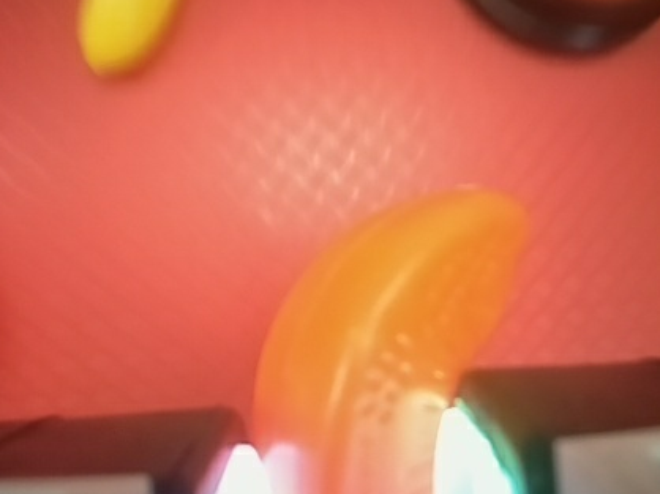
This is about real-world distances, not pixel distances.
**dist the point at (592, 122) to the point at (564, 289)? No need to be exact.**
around 6 centimetres

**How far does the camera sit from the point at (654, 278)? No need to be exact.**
around 17 centimetres

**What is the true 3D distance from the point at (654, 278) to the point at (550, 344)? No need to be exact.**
around 4 centimetres

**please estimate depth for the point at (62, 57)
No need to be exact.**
around 16 centimetres

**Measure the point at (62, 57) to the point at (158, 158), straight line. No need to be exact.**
around 4 centimetres

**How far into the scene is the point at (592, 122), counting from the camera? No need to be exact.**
around 17 centimetres

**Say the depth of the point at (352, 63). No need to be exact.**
around 17 centimetres

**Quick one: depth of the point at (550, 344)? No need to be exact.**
around 17 centimetres

